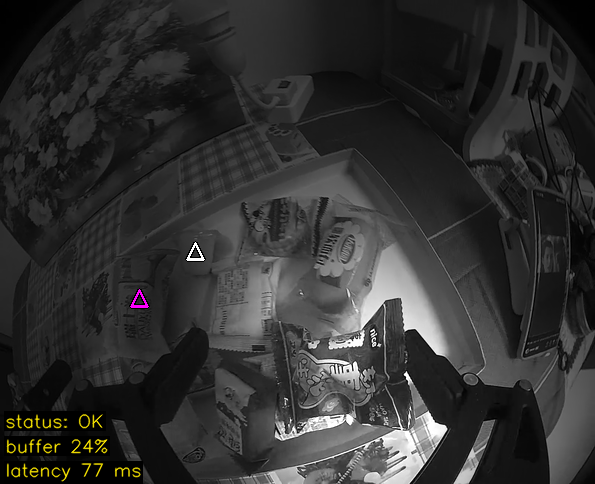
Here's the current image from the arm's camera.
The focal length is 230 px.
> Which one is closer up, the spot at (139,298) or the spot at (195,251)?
The spot at (139,298)
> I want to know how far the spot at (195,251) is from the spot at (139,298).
Around 6.5 cm
